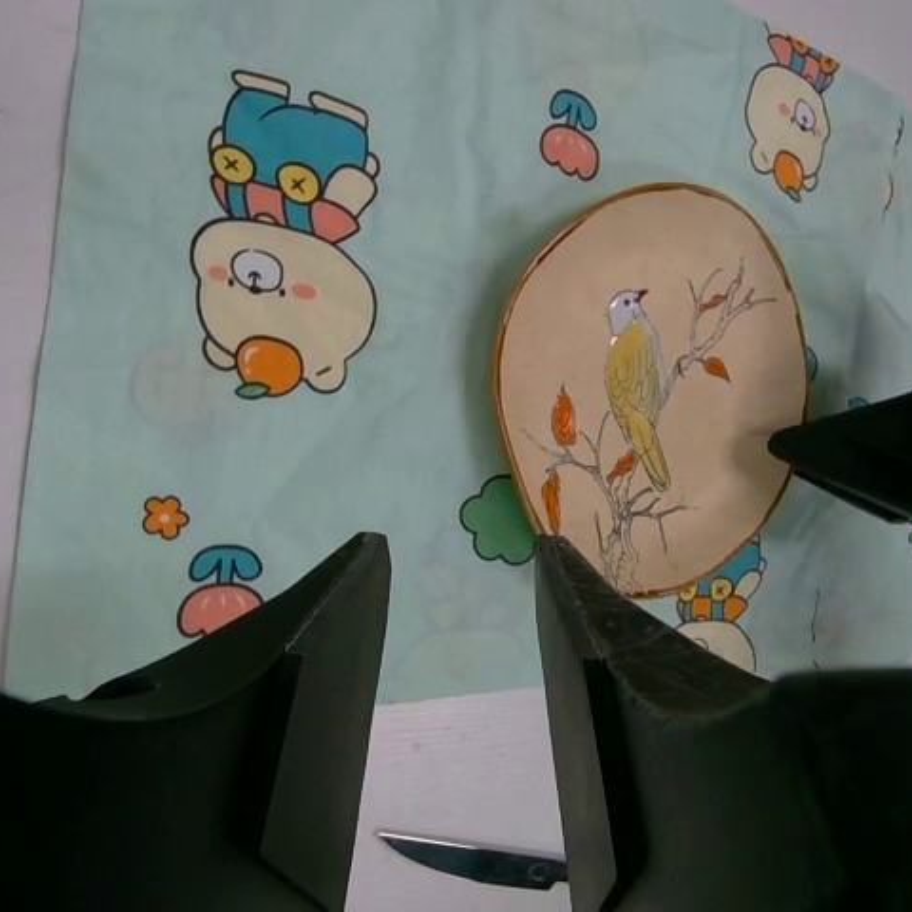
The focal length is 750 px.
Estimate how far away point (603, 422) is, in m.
0.36
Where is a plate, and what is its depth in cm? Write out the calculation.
Position in the image: (652, 361)
Edges: (615, 197), (692, 579)
Size in the image = √((692 − 615)² + (579 − 197)²) = 390 px
Real size ≈ 19.3 cm
Depth = focal length × real size ÷ size in the image = 750 × 19.3 ÷ 390 = 37.1 cm
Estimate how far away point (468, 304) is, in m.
0.33
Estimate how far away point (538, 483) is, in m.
0.34
